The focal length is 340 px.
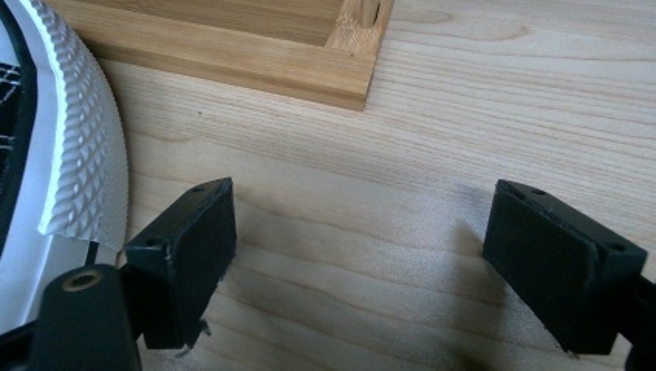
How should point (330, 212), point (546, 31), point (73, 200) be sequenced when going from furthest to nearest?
point (546, 31), point (330, 212), point (73, 200)

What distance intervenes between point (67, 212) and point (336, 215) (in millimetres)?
72

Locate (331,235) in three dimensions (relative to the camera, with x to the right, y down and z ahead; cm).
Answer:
(0.1, 1.6, 10.6)

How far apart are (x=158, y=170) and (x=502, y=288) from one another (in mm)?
117

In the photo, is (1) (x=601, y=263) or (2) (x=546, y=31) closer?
(1) (x=601, y=263)

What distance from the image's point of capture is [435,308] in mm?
96

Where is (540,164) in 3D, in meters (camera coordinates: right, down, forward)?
(0.076, -0.007, 0.119)

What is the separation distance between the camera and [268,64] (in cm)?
12.9

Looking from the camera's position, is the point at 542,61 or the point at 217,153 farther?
the point at 542,61

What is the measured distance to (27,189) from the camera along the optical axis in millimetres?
78

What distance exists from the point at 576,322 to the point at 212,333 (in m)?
0.086

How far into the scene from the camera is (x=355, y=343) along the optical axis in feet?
0.299

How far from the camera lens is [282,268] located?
0.101 meters

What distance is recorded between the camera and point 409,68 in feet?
0.466

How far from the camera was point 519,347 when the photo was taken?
0.091 metres

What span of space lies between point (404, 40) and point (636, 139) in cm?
9.8

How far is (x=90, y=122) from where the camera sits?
97 millimetres
